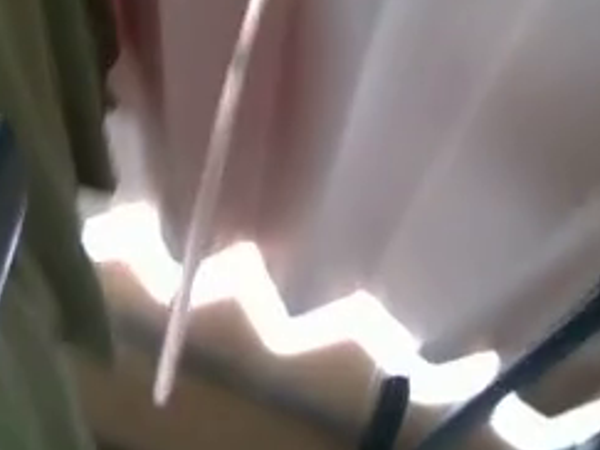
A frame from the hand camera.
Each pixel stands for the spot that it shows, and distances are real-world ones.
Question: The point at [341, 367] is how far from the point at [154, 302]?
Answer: 0.273 m

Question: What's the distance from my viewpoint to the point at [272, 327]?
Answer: 1.121 m

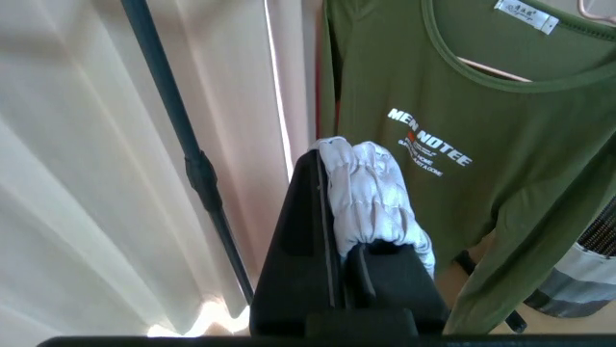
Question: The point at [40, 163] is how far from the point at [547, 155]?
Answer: 0.698 m

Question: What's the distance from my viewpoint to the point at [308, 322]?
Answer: 0.063 m

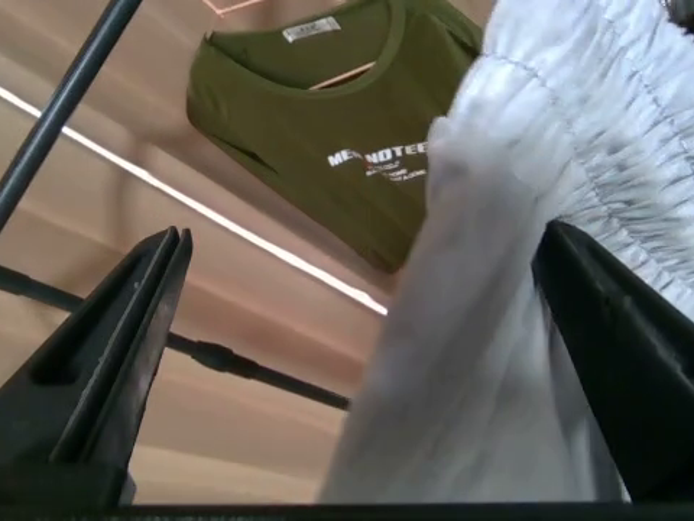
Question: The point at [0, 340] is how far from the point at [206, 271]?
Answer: 0.302 m

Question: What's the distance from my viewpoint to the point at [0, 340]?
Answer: 0.624 m

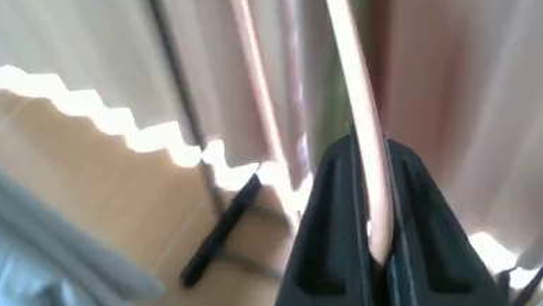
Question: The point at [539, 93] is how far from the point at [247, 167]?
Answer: 0.806 m

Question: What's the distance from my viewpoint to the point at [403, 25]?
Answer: 0.759 m

